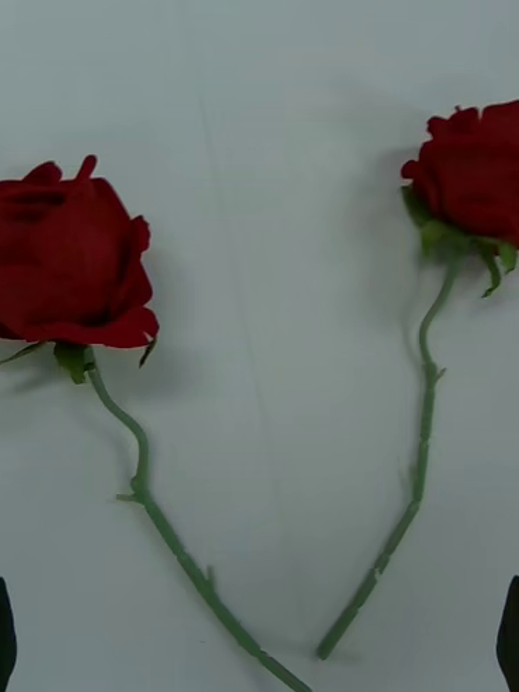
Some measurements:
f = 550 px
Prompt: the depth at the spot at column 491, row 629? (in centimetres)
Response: 32.9 cm

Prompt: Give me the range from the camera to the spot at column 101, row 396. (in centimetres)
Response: 26.1 cm

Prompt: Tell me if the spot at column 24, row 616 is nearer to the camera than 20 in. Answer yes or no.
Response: yes

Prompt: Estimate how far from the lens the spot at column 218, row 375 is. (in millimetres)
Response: 278 mm

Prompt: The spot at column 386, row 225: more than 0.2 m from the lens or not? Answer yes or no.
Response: yes

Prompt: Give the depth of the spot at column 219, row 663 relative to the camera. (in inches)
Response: 11.0 in

